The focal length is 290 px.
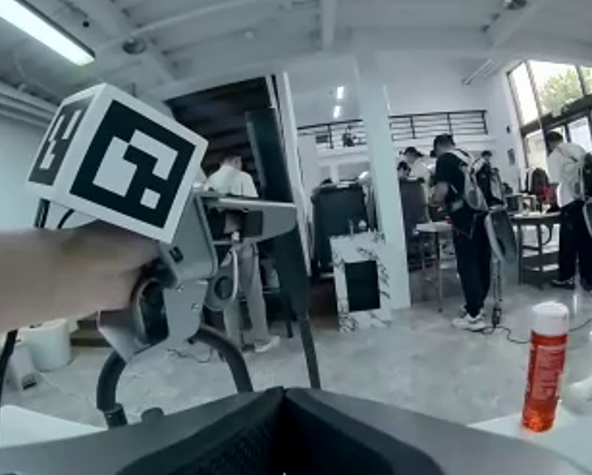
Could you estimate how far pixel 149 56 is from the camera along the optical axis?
3.19 m

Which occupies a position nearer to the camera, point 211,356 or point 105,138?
point 105,138

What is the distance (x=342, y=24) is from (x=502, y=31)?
2.47 metres

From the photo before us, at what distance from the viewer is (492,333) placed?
2.73 m

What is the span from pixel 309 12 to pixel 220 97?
2.12m

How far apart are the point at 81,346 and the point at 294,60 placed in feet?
17.46

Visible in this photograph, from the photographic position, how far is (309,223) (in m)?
4.68

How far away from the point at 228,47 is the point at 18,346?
189.15 inches

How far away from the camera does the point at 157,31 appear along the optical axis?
10.103ft

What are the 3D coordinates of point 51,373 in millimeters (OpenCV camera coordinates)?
(-3004, 1705, 2746)

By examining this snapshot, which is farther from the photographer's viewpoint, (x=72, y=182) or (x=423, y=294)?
(x=423, y=294)

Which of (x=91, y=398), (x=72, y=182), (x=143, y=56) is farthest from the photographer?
(x=143, y=56)

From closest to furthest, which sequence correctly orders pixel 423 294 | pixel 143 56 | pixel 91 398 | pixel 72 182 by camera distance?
pixel 72 182, pixel 91 398, pixel 143 56, pixel 423 294

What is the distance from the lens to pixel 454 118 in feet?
22.11

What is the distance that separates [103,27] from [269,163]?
374.9cm

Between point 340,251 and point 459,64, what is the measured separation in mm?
6783

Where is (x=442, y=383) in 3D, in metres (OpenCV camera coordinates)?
(1.189, 1.174, 2.097)

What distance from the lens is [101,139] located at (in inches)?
5.90

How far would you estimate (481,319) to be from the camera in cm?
298.5

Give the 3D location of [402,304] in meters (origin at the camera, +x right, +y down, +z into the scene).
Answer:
(1.485, 0.930, 3.927)

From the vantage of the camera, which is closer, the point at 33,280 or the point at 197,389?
the point at 33,280

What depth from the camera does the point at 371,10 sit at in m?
3.34

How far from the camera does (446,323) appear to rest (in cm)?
323.1
